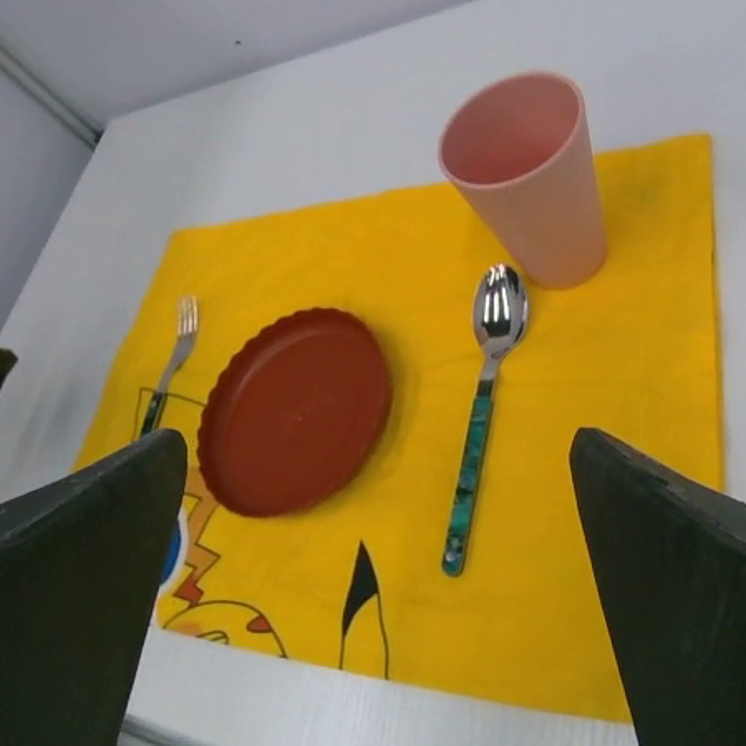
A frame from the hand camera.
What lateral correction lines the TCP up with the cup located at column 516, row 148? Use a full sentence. For the fingers to line up with the cup located at column 516, row 148, the hand should shift 8.5 cm to the right.
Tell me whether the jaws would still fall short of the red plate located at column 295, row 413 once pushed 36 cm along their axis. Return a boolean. false
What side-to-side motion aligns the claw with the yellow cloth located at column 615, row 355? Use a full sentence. The left/right displacement of the yellow cloth located at column 615, row 355 relative to the tool tip is 14.5 cm to the right.
